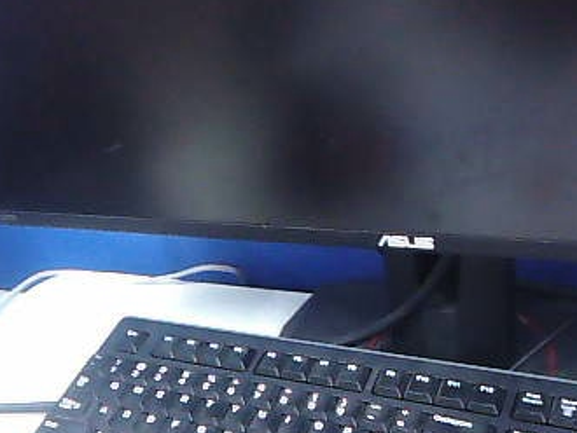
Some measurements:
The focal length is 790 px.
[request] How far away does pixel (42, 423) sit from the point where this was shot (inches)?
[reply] 20.6
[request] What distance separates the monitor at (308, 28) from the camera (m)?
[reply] 0.364
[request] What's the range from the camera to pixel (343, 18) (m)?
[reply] 0.354
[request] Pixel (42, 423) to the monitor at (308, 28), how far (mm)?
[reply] 322
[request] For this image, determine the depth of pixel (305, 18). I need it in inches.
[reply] 14.3
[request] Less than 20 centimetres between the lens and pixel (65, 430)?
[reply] No
